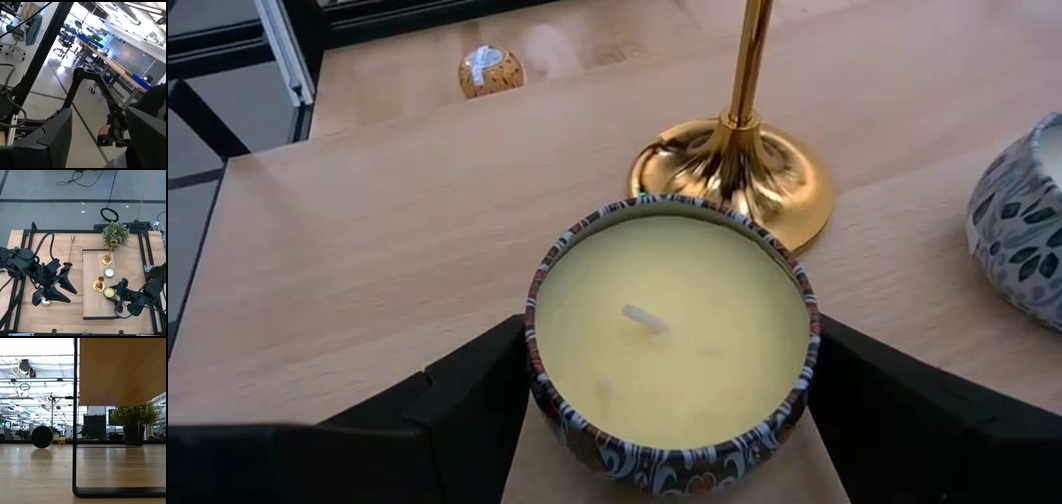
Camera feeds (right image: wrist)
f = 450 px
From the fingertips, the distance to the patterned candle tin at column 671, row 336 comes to 1.4cm.
